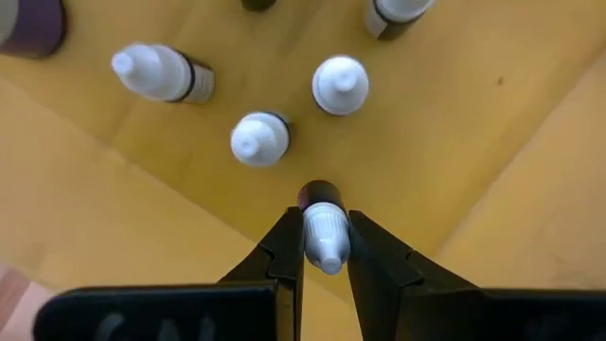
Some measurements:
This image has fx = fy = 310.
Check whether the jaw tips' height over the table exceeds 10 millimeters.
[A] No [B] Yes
[B]

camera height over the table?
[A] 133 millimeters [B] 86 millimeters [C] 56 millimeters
[A]

